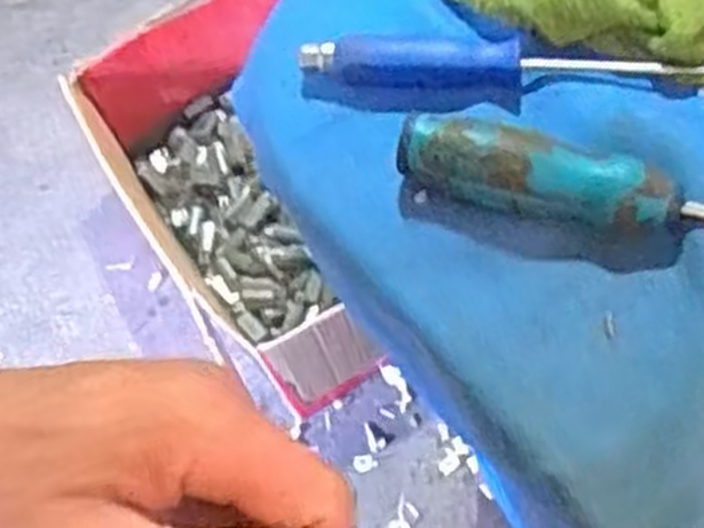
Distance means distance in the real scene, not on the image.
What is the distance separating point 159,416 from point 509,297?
0.522ft

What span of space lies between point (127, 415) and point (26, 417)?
24mm

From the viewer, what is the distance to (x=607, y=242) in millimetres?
383

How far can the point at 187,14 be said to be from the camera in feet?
3.584

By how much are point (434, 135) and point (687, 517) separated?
0.163 metres

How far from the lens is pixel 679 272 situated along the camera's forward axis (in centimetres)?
37.6

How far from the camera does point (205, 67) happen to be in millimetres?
1151

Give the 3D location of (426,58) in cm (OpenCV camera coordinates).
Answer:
(3.1, -8.4, 42.4)

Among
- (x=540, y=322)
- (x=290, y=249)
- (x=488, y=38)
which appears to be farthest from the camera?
(x=290, y=249)

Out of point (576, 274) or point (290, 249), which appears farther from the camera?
point (290, 249)

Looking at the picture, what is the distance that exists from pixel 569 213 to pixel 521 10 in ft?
0.317

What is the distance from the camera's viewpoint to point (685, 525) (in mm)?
326

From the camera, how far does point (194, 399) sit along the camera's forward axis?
0.889 ft

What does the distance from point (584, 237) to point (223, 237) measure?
2.412 ft

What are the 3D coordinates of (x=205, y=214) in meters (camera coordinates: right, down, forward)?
(-0.150, -0.051, 1.098)

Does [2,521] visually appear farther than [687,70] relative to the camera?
No

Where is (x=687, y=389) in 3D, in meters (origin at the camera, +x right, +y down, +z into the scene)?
(0.116, 0.043, 0.347)

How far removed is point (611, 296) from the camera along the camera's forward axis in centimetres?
37.8

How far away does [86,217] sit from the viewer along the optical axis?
118.3 cm

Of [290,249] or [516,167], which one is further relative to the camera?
[290,249]

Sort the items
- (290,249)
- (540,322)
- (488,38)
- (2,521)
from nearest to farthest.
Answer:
(2,521) → (540,322) → (488,38) → (290,249)

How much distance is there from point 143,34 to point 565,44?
2.395ft

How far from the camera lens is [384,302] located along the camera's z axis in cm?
40.0
